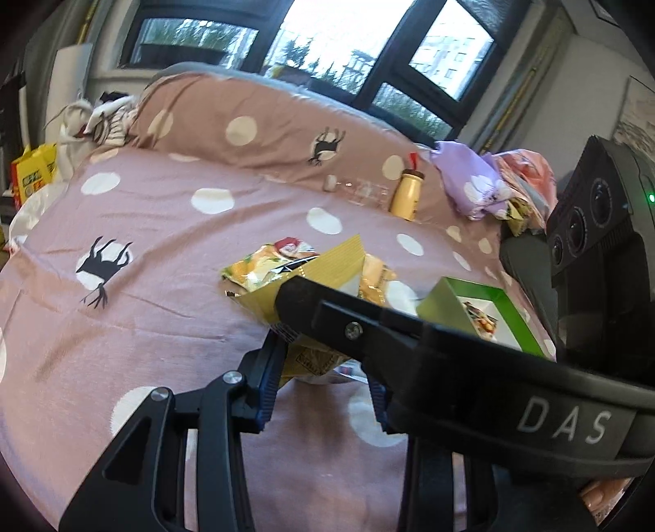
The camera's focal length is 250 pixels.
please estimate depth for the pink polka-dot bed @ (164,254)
I'd estimate 242 mm.
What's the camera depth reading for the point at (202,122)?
I'd say 436 mm.
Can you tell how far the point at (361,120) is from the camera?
That's 581 mm.
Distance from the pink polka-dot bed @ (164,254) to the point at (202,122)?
Just about 373 mm.
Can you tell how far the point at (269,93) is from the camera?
It's about 466 mm away.
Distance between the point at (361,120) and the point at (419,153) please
I'd say 213 mm.
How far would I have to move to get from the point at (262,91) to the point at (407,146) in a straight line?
~426 mm
